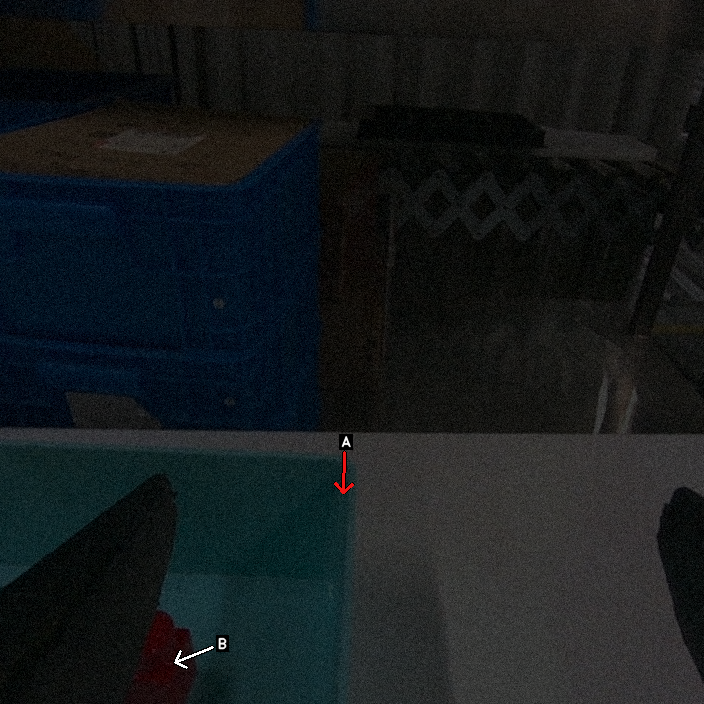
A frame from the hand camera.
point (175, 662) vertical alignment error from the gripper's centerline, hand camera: Down 20.9 centimeters.
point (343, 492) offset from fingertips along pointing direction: 18.3 centimeters.
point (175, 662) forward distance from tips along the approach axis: 10.4 centimeters.
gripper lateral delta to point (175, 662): Left 10.6 centimeters.
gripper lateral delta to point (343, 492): Left 2.4 centimeters.
